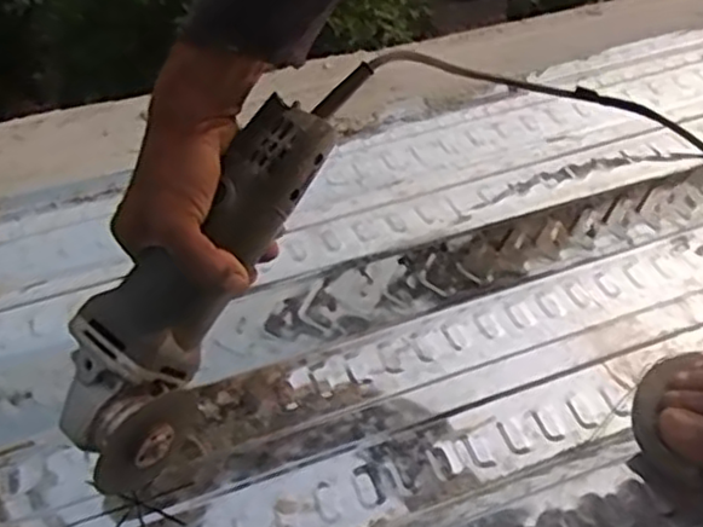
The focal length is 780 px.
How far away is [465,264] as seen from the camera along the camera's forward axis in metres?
0.589

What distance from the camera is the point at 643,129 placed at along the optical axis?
0.670 meters

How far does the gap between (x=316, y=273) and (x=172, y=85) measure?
7.07 inches

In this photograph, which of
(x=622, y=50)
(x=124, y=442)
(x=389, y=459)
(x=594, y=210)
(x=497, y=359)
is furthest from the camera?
(x=622, y=50)

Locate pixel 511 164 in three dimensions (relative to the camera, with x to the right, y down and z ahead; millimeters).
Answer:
(133, -82, 644)

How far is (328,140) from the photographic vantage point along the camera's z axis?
48.8cm

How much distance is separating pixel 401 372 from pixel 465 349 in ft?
0.172

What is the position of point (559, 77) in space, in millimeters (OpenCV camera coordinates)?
(222, -198, 823)

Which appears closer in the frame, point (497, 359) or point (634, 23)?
point (497, 359)

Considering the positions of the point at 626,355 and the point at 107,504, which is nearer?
the point at 107,504

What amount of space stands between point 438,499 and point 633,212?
0.976ft

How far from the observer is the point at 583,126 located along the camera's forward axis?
67.8cm

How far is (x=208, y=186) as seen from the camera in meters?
0.457

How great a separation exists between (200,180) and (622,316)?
0.331 meters

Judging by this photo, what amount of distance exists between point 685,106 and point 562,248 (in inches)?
8.02

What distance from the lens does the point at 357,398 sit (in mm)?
542

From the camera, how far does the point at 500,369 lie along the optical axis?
0.554 meters

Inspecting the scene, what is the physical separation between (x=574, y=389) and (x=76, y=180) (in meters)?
0.478

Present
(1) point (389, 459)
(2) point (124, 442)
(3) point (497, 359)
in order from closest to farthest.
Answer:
(2) point (124, 442) < (1) point (389, 459) < (3) point (497, 359)

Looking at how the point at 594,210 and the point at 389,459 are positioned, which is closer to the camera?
the point at 389,459

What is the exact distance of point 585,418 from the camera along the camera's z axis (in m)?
0.530

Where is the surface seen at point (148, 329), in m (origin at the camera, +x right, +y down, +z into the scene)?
(-0.119, 0.039, 0.458)

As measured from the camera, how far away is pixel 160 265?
47.8 centimetres
